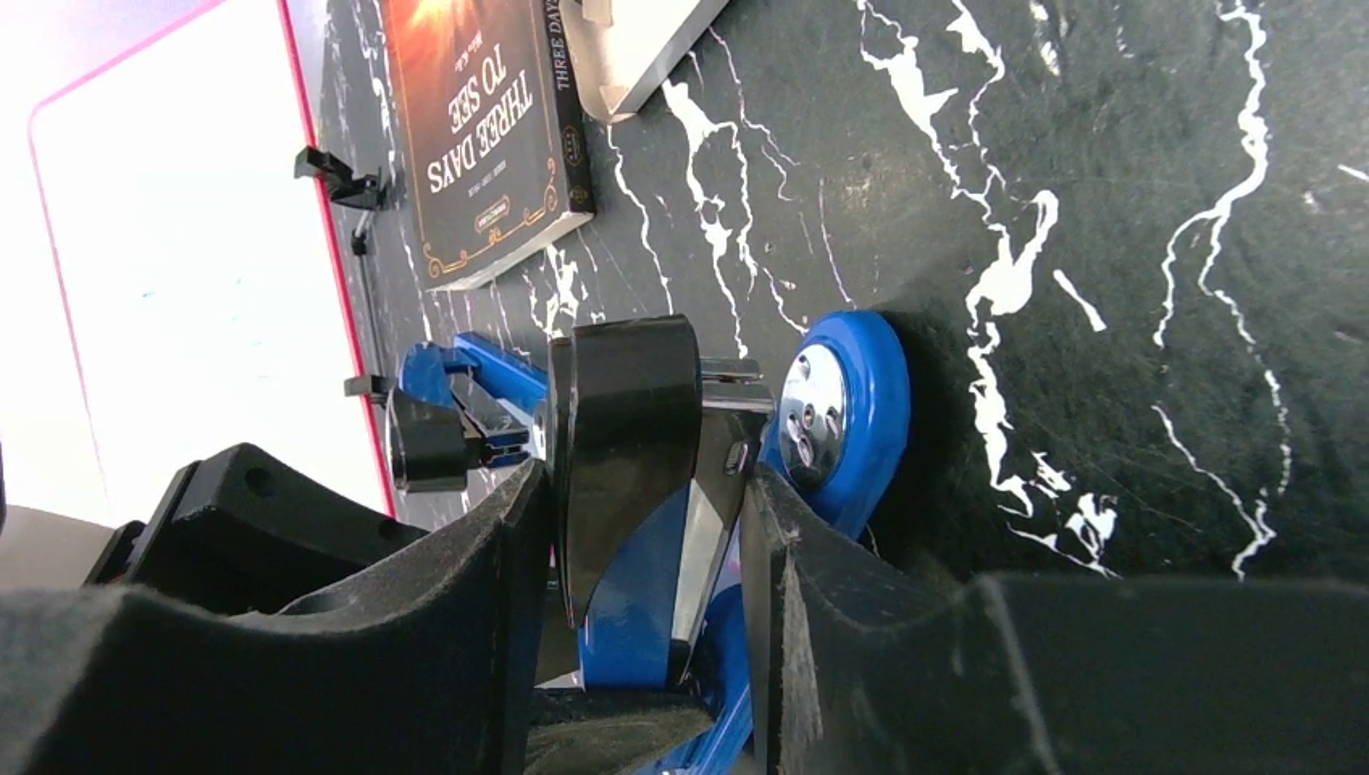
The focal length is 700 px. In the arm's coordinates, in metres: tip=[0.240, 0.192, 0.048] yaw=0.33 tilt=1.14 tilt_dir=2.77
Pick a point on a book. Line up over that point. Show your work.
Book: pixel (486, 97)
Spot straight below the gripper: (782, 448)
Error right in the image ≈ -0.169 m
Error up in the image ≈ 0.100 m
Image right, in the arm's axes = (cos(yaw), sin(yaw)) = (cos(0.33), sin(0.33)) = (0.946, 0.324)
Image up, in the arm's axes = (-sin(yaw), cos(yaw)) = (-0.324, 0.946)
Move = error right × image right + error up × image up = -0.169 × (0.946, 0.324) + 0.100 × (-0.324, 0.946) = (-0.192, 0.040) m
New position = tip + move = (0.240, 0.192) + (-0.192, 0.040) = (0.048, 0.232) m
Length of the move = √((-0.192)² + 0.040²) = 0.196 m
Lined up before the move (within 0.02 m)? 0.196 ≥ 0.02, so no
